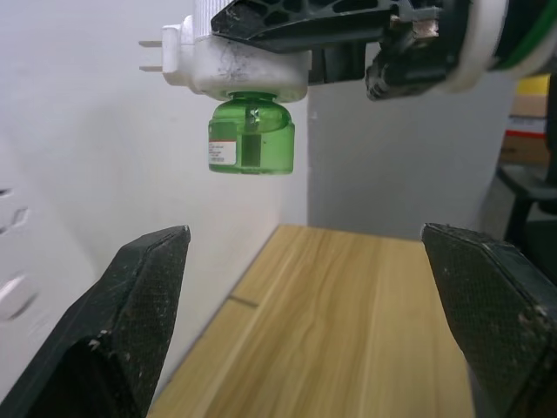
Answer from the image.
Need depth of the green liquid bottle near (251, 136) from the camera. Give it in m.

0.140

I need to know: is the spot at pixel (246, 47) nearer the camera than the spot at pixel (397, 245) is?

yep

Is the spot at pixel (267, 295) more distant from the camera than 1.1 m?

nope

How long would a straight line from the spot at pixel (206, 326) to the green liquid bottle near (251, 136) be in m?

0.338

